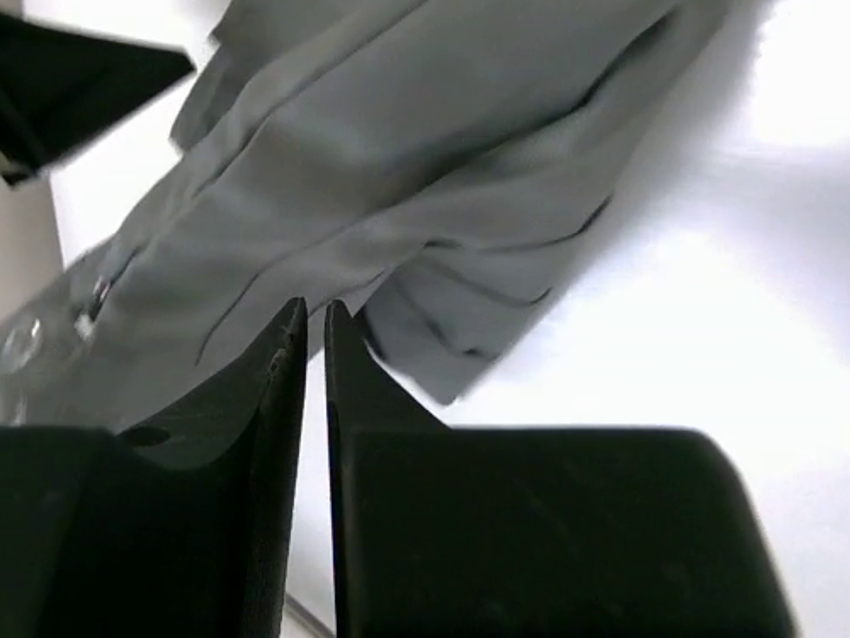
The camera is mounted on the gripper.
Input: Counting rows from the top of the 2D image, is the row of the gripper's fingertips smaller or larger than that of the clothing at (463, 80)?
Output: Larger.
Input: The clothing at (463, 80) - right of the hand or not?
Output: Yes.
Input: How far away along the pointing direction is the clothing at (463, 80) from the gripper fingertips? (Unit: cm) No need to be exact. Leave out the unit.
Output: 9
